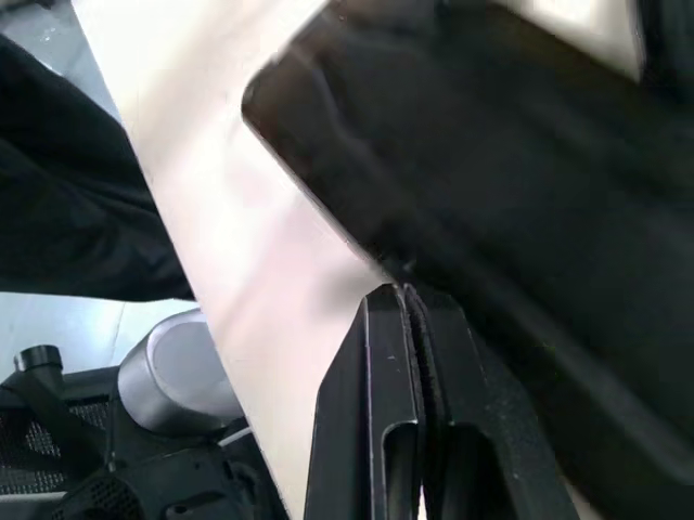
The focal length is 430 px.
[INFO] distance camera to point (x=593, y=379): 0.082 meters.
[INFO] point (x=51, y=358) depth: 0.458 meters.
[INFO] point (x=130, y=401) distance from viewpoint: 0.304 meters.
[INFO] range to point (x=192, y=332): 0.314 meters.
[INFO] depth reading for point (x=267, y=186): 0.165 meters.
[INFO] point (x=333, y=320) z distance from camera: 0.141 meters.
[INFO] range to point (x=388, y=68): 0.120 meters.
